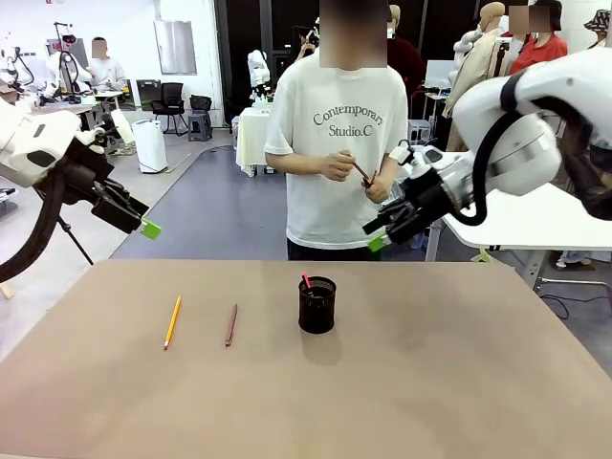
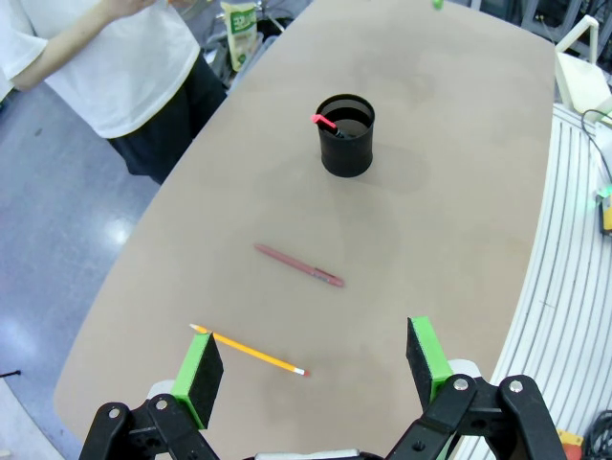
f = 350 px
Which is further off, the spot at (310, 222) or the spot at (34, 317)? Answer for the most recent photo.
The spot at (34, 317)
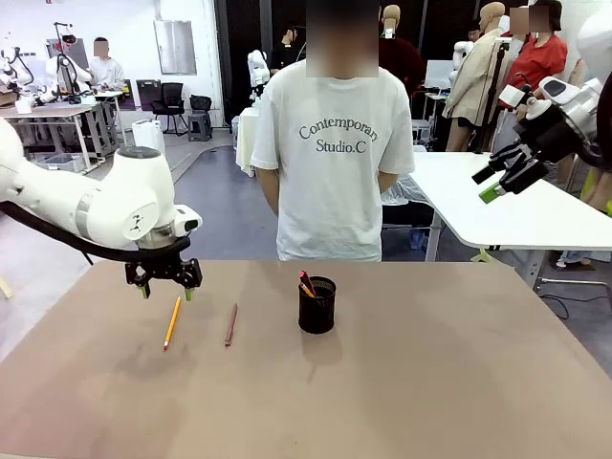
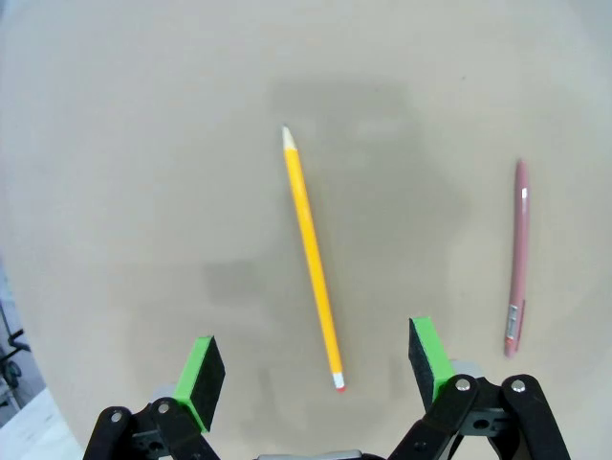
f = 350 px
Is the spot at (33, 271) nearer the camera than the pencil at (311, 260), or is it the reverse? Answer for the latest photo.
The pencil at (311, 260)
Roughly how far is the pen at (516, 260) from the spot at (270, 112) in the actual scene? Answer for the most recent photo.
Around 19cm
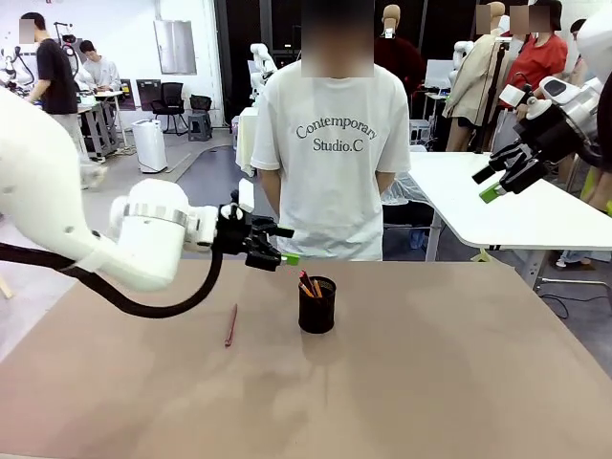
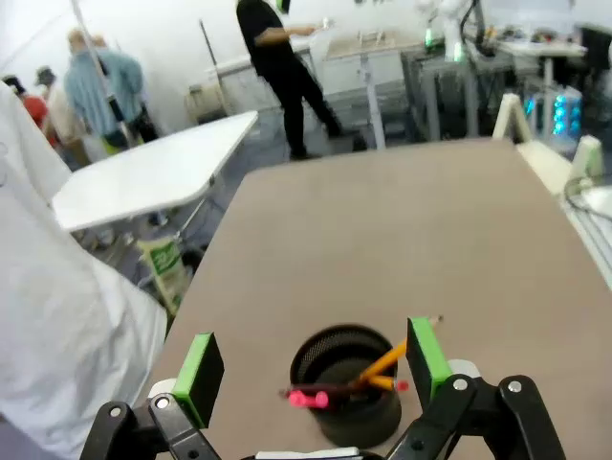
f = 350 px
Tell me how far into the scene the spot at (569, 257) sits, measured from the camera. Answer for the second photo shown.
Around 57cm
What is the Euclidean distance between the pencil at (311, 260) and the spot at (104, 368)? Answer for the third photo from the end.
Around 22cm
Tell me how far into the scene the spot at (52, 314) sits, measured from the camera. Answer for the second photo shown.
Around 156cm
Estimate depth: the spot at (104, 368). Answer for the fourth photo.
Around 26cm
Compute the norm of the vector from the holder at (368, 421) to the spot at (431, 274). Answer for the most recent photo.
Around 24cm
